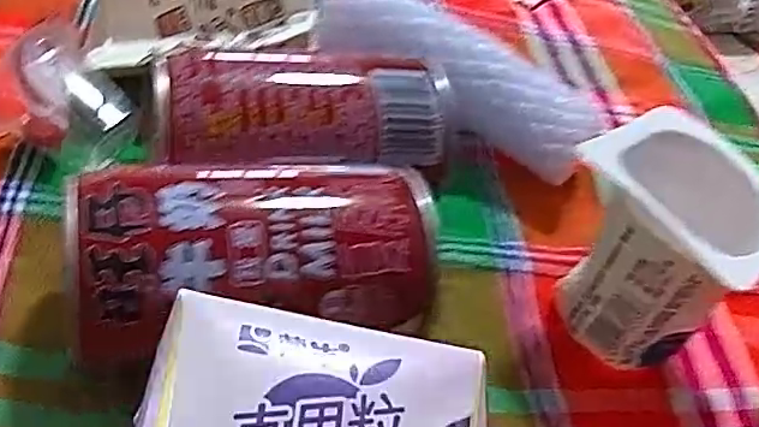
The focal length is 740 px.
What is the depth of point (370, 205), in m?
0.168
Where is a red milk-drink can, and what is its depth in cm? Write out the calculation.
Pixel: (341, 243)
Edges: (66, 268), (436, 245)
Apparent size = sqrt((436 - 66)^2 + (268 - 245)^2) = 371 px
True size: about 8.2 cm
Distance = focal length * true size / apparent size = 740 * 8.2 / 371 = 16.4 cm
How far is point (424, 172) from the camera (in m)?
0.208
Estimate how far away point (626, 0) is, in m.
0.410
